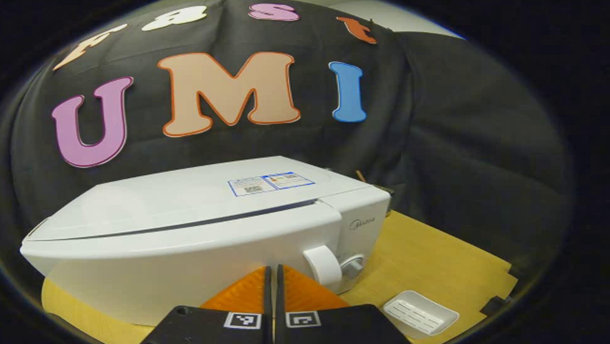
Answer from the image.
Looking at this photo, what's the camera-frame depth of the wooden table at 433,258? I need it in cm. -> ~35.8 centimeters
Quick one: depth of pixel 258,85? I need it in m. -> ~0.464 meters
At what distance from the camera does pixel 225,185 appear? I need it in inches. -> ~8.4 inches
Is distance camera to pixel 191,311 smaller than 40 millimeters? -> no
